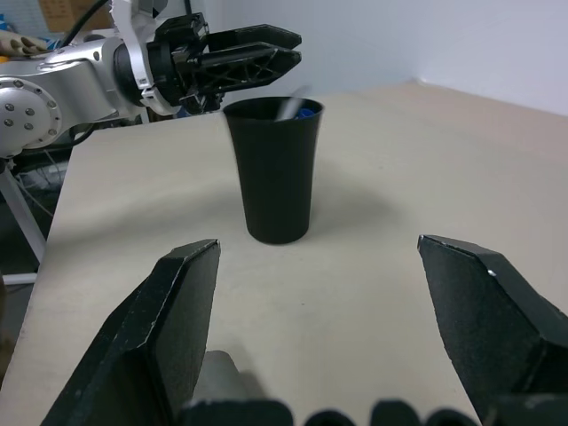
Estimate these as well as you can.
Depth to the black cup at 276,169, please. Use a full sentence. The black cup at 276,169 lies at roughly 25.2 centimeters from the camera.
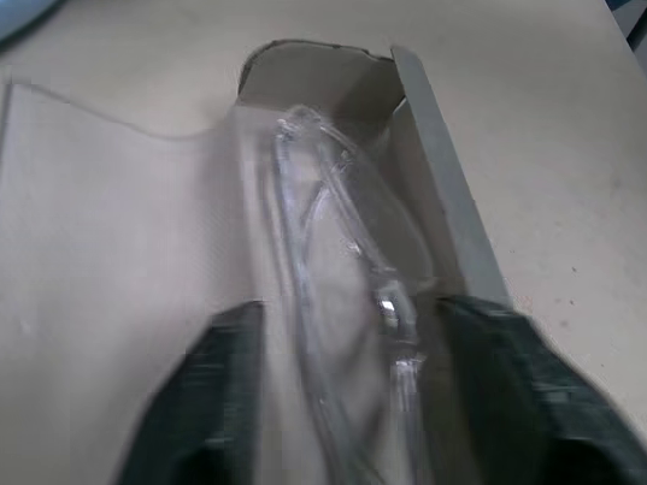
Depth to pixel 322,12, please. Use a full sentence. Pixel 322,12 lies at roughly 17.7 centimeters from the camera.
